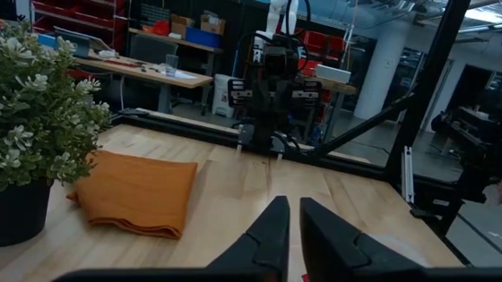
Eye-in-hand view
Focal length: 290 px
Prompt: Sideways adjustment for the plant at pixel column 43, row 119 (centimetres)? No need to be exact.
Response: 21 cm left

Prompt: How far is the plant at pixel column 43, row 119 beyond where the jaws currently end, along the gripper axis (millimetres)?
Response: 150 mm

